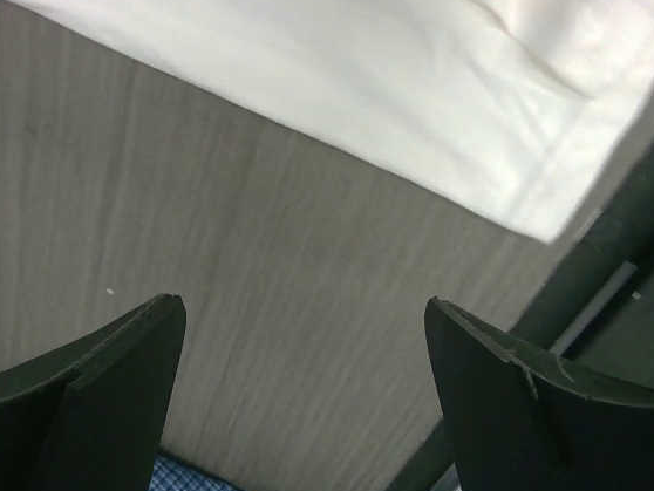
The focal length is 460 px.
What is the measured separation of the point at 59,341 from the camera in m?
0.295

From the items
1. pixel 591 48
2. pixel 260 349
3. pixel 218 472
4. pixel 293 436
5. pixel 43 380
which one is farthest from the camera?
pixel 218 472

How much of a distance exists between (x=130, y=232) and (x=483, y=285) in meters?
0.193

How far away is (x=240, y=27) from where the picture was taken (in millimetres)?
198

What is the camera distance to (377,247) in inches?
9.40

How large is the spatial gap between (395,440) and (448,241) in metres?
0.145

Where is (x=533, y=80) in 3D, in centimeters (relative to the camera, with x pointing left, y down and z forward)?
(-8.7, -6.9, 19.5)

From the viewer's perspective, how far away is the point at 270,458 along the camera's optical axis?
32.1 centimetres

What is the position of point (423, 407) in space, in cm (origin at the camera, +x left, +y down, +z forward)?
(-5.9, 9.9, 28.3)

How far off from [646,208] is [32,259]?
0.339 metres

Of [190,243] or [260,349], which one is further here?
[260,349]

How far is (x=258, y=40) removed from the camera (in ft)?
0.656

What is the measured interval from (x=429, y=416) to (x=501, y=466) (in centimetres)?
20.7

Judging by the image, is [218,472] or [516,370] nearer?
[516,370]

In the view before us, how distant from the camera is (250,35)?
7.84 inches

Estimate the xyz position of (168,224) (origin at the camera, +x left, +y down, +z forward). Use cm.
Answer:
(8.6, -1.1, 24.7)

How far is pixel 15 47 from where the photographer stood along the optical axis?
0.214 m

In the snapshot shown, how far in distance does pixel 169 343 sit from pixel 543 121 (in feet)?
0.578

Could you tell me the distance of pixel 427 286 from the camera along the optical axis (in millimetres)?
245

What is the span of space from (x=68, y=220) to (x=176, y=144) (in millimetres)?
84

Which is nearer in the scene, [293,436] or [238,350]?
[238,350]

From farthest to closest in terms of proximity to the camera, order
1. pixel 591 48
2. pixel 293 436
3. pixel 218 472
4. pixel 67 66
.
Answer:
1. pixel 218 472
2. pixel 293 436
3. pixel 67 66
4. pixel 591 48

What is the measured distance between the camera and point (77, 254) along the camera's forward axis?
26.3 centimetres
